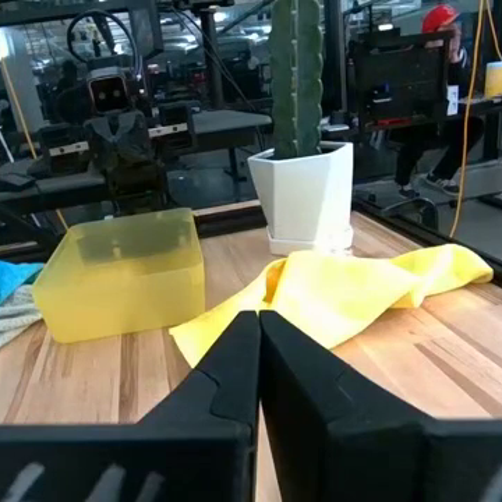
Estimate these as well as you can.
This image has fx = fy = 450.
1. Quick one: lateral offset from the jaws to the cloth at column 329, row 292? Don't use digits.
One hundred two millimetres to the right
2. Along the gripper's pointing direction, would the cloth at column 329, row 292 lie beyond a 100 millimetres advance?
Yes
